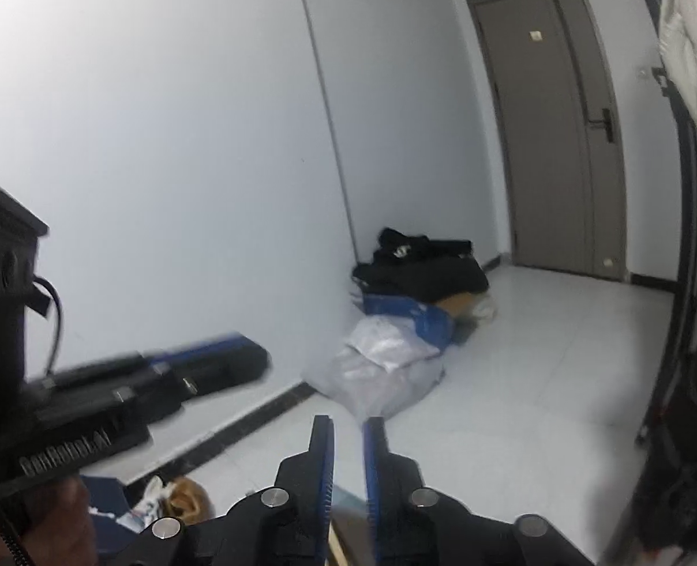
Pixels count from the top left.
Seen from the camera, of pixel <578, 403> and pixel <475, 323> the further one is pixel <475, 323>.
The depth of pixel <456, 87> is 73.9 inches.
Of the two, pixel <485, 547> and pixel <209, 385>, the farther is pixel <209, 385>.
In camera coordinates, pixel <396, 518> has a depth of 2.7 inches.
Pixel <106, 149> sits 29.7 inches from the camera.
